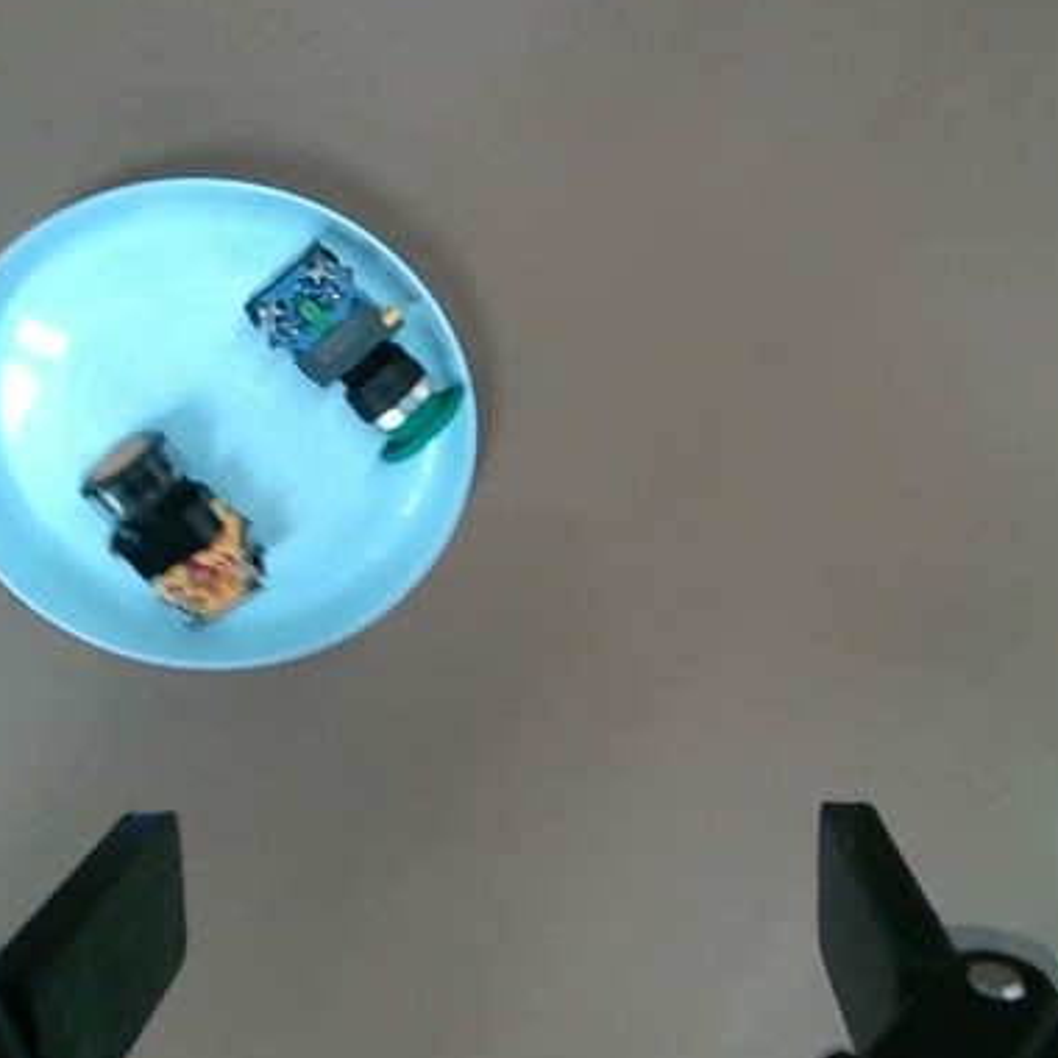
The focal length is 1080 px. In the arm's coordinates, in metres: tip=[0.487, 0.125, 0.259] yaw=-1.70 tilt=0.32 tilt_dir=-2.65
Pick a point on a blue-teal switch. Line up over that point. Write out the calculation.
Blue-teal switch: at (343, 338)
Going straight down, the gripper lands at: (413, 375)
Error right in the picture ≈ -0.023 m
Error up in the picture ≈ 0.016 m
Picture right, in the arm's axes = (cos(yaw), sin(yaw)) = (cos(-1.70), sin(-1.70)) = (-0.129, -0.992)
Picture up, in the arm's axes = (-sin(yaw), cos(yaw)) = (0.992, -0.129)
Move = error right * picture right + error up * picture up = -0.023 * (-0.129, -0.992) + 0.016 * (0.992, -0.129) = (0.019, 0.021) m
Goal = tip + move = (0.487, 0.125) + (0.019, 0.021) = (0.506, 0.146) m
Length of the move = sqrt(0.019^2 + 0.021^2) = 0.028 m
Lined up already (within 0.02 m)? 0.028 >= 0.02, so no
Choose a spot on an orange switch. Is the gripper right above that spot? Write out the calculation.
Orange switch: at (176, 533)
Going straight down, the gripper lands at: (413, 375)
Error right in the picture ≈ -0.087 m
Error up in the picture ≈ -0.050 m
Picture right, in the arm's axes = (cos(yaw), sin(yaw)) = (cos(-1.70), sin(-1.70)) = (-0.129, -0.992)
Picture up, in the arm's axes = (-sin(yaw), cos(yaw)) = (0.992, -0.129)
Move = error right * picture right + error up * picture up = -0.087 * (-0.129, -0.992) + (-0.050) * (0.992, -0.129) = (-0.038, 0.093) m
Goal = tip + move = (0.487, 0.125) + (-0.038, 0.093) = (0.449, 0.218) m
Length of the move = sqrt((-0.038)^2 + 0.093^2) = 0.100 m
Lined up (within 0.02 m)? 0.100 >= 0.02, so no
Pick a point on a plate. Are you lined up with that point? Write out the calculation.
Plate: at (20, 341)
Going straight down, the gripper lands at: (413, 375)
Error right in the picture ≈ -0.134 m
Error up in the picture ≈ 0.017 m
Picture right, in the arm's axes = (cos(yaw), sin(yaw)) = (cos(-1.70), sin(-1.70)) = (-0.129, -0.992)
Picture up, in the arm's axes = (-sin(yaw), cos(yaw)) = (0.992, -0.129)
Move = error right * picture right + error up * picture up = -0.134 * (-0.129, -0.992) + 0.017 * (0.992, -0.129) = (0.034, 0.131) m
Goal = tip + move = (0.487, 0.125) + (0.034, 0.131) = (0.521, 0.256) m
Length of the move = sqrt(0.034^2 + 0.131^2) = 0.135 m
Lined up (within 0.02 m)? 0.135 >= 0.02, so no
